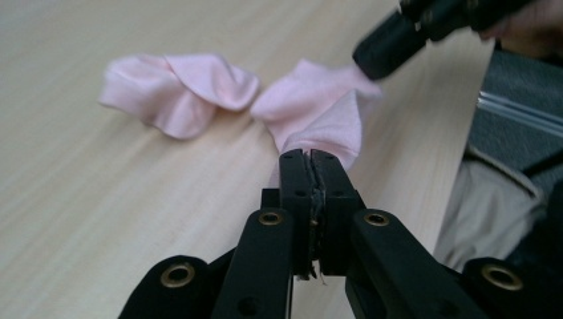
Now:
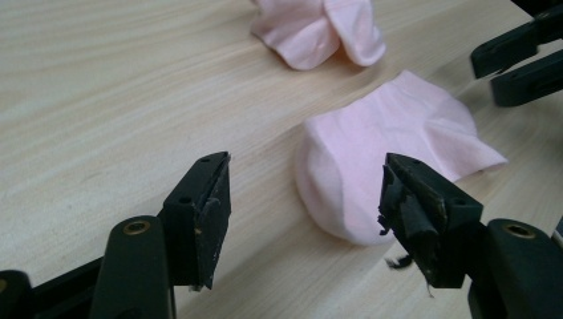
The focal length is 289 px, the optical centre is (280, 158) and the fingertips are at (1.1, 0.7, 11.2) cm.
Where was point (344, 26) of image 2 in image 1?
[203, 90]
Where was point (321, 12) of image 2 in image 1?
[183, 86]
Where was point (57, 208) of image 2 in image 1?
out of view
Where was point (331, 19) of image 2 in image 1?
[191, 89]
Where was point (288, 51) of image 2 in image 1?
[173, 129]
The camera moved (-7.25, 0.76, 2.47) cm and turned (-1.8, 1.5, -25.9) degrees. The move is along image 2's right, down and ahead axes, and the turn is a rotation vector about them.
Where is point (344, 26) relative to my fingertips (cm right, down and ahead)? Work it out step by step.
In image 1: (203, 90)
Lens distortion: small
With the camera's turn undone = (203, 90) rotated by (1.8, -1.5, 25.9) degrees = (234, 51)
Shift in x = 234 - 344 = -110 px
Pixels from centre = 234 - 280 = -46 px
Depth = (focal length × move right - pixels from centre × move ahead) / shift = (289 × (-7.25) - (-46) × 2.47) / (-110) = (-2095.25 - (-113.62)) / (-110) = -1981.63 / (-110) = 18.0 cm
Right of the camera ≈ 4.1 cm
Down from the camera ≈ -8.4 cm
From the fingertips = (right, down, depth) - fingertips = (4.1, -8.4, 18.0) - (1.1, 0.7, 11.2) = (3.0, -9.1, 6.8) cm
If I closed now, would that point be between the fingertips? no
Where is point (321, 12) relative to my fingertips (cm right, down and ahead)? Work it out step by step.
In image 1: (183, 86)
Lens distortion: small
With the camera's turn undone = (183, 86) rotated by (1.8, -1.5, 25.9) degrees = (218, 38)
Shift in x = 218 - 321 = -103 px
Pixels from centre = 218 - 280 = -62 px
Depth = (focal length × move right - pixels from centre × move ahead) / shift = (289 × (-7.25) - (-62) × 2.47) / (-103) = (-2095.25 - (-153.14)) / (-103) = -1942.11 / (-103) = 18.9 cm
Right of the camera ≈ 2.8 cm
Down from the camera ≈ -9.7 cm
From the fingertips = (right, down, depth) - fingertips = (2.8, -9.7, 18.9) - (1.1, 0.7, 11.2) = (1.7, -10.4, 7.7) cm
If I closed now, would that point be between the fingertips? no
